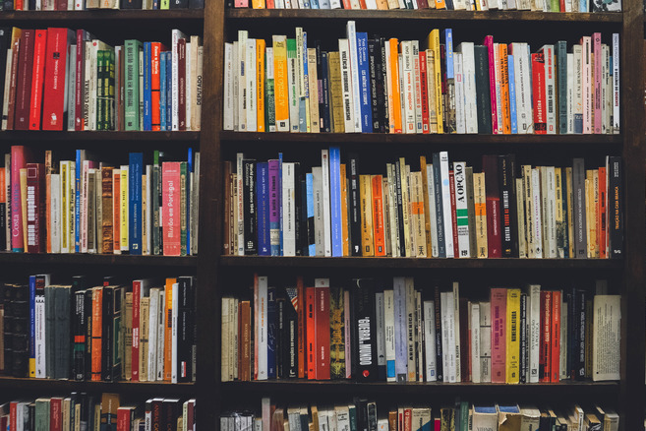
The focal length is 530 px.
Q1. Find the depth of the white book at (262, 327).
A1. 116.3 centimetres

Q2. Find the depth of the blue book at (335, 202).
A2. 115.2 centimetres

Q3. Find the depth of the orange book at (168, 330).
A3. 115.4 centimetres

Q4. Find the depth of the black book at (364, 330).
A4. 115.8 centimetres

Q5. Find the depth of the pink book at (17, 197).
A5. 115.7 centimetres

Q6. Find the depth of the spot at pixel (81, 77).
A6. 116.1 centimetres

